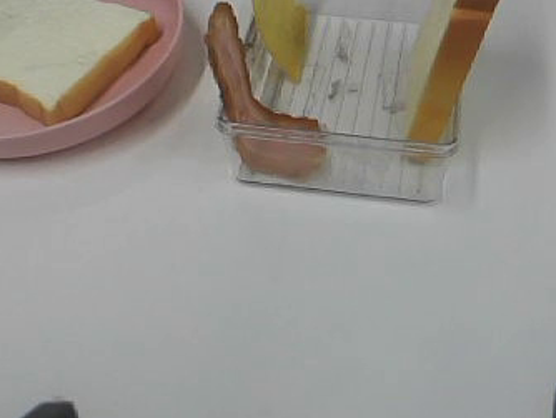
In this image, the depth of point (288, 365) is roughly 40.6 cm.
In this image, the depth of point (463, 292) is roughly 43.2 cm.
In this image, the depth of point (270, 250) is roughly 45.5 cm.
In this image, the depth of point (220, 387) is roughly 40.0 cm.
